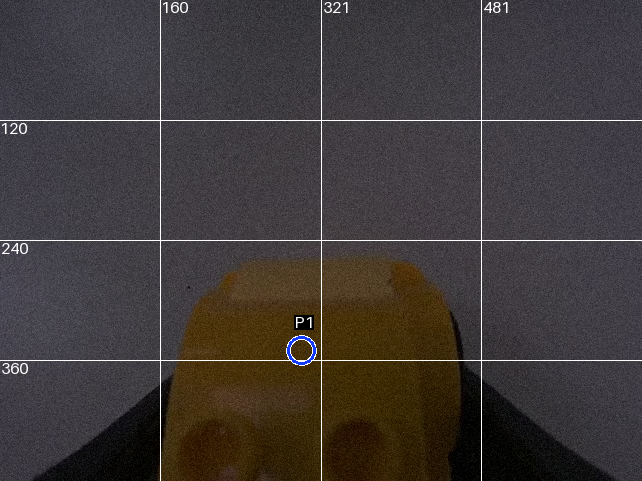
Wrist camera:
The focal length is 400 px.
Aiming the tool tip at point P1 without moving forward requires 4 mm to the left and 29 mm up.
